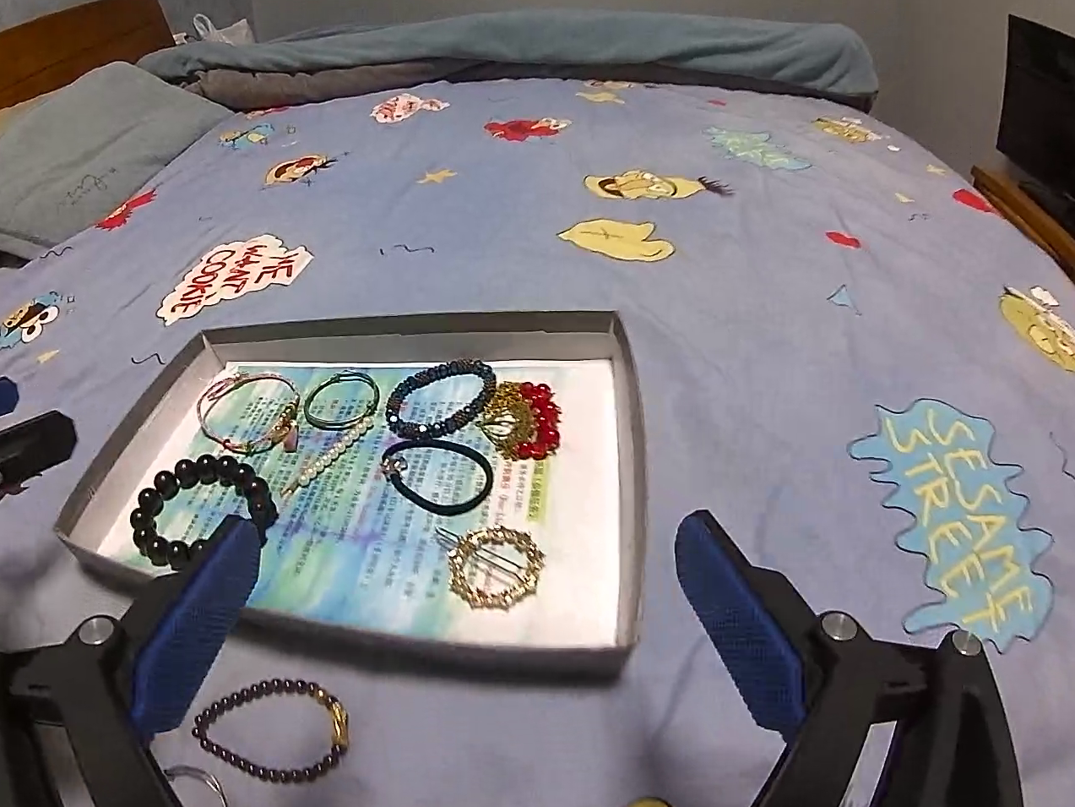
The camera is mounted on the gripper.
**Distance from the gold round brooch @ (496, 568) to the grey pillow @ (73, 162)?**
1.05 meters

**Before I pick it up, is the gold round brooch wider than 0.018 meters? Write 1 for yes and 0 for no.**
1

